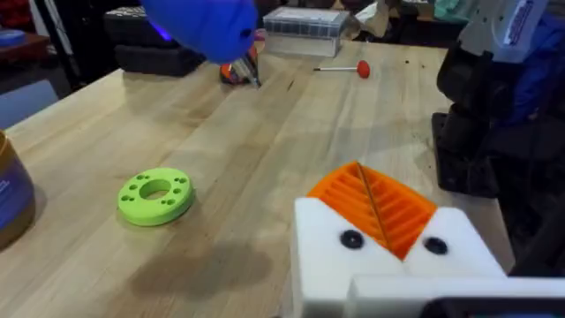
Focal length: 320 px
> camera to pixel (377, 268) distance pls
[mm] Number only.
102
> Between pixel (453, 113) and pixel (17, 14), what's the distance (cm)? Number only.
361.9
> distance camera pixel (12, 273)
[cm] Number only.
32.7
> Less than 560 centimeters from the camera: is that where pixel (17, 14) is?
yes
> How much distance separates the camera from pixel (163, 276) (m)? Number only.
0.323
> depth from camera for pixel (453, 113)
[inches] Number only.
17.9
